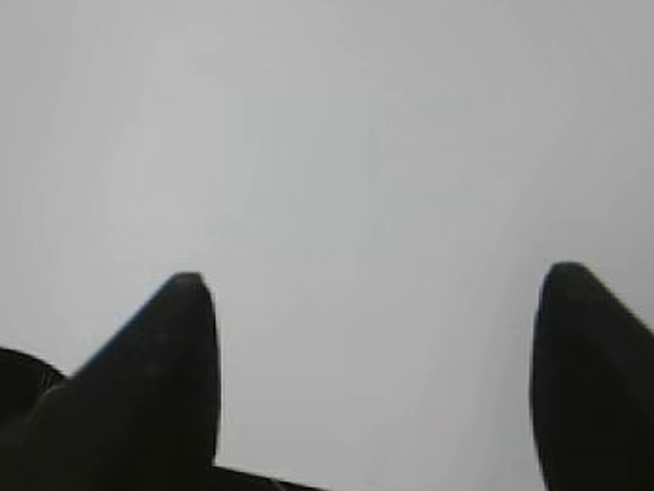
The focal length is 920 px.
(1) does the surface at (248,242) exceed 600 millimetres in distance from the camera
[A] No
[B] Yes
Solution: A
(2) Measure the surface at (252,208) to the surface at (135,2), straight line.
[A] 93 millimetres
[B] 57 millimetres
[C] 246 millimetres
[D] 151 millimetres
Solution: A
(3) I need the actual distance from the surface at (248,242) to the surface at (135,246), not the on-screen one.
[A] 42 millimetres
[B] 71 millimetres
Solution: A
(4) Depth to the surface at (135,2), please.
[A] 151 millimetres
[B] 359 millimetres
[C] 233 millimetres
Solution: B
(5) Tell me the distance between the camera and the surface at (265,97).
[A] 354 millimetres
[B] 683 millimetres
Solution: A
